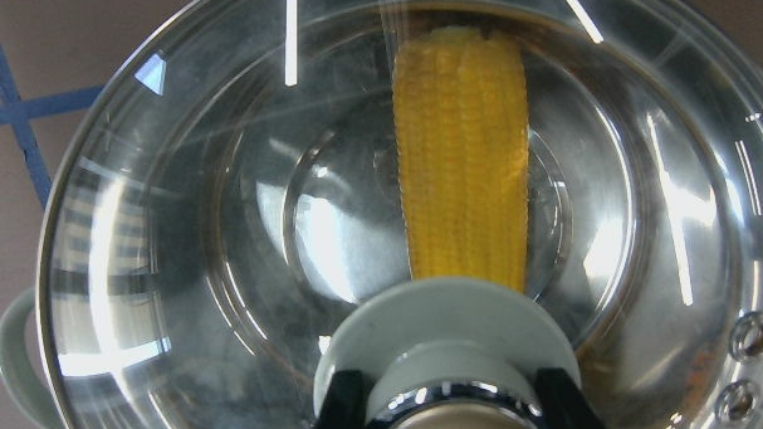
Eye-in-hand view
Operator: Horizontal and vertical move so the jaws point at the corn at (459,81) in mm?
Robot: 7 mm to the right / 91 mm up
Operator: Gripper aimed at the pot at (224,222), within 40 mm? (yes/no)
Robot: No
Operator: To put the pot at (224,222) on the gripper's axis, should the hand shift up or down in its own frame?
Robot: Up
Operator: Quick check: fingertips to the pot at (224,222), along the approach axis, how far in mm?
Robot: About 78 mm
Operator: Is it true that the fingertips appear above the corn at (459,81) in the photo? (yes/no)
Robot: No
